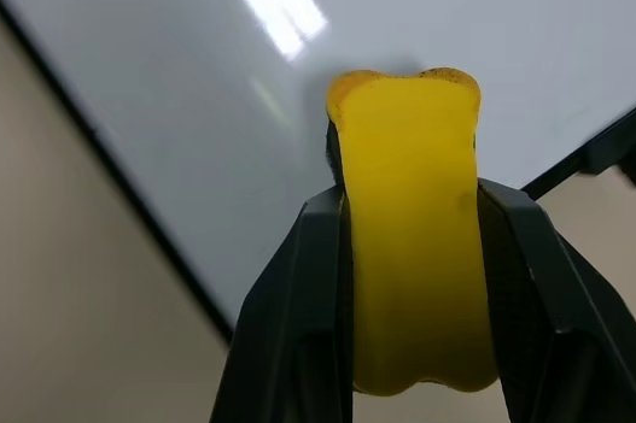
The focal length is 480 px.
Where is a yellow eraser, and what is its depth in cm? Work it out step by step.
Location: (413, 244)
Edges: (402, 76), (420, 381)
Size in the image = √((420 − 402)² + (381 − 76)²) = 306 px
Real size ≈ 5.7 cm
Depth = focal length × real size / size in the image = 480 × 5.7 / 306 = 8.9 cm
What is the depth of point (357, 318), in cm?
8.5
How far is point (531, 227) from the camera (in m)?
0.07
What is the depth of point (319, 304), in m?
0.06
